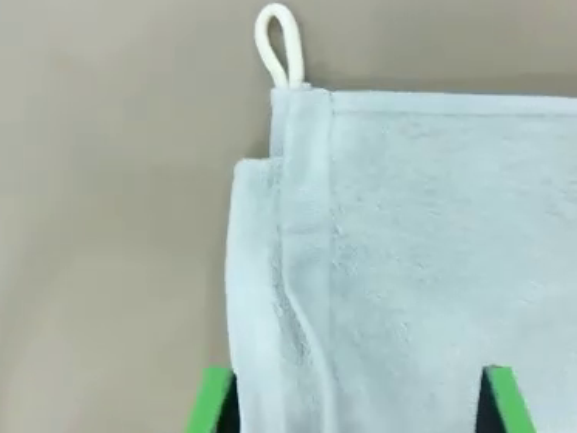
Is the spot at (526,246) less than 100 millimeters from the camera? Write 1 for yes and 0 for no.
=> 0
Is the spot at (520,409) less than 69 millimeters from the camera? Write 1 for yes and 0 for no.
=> 0
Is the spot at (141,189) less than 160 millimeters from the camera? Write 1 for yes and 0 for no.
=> 0
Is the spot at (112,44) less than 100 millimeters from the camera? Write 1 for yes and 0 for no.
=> 0
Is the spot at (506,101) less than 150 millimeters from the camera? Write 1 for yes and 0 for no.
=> 0
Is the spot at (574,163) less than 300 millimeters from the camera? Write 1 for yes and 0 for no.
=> 1
